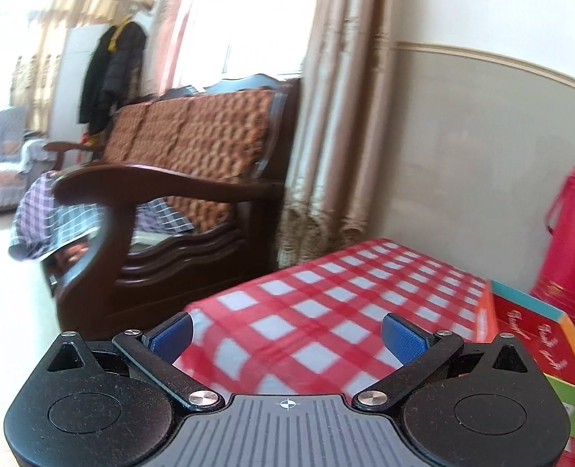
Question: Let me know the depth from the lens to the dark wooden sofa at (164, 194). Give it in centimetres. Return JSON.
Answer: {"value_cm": 49.8}

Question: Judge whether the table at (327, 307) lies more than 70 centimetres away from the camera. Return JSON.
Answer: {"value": false}

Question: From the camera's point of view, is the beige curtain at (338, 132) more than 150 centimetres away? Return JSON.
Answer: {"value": false}

